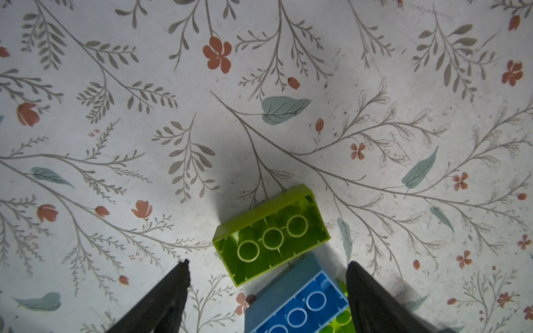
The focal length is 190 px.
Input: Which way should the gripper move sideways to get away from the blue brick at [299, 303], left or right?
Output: Left
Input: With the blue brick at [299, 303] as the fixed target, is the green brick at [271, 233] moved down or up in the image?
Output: Down
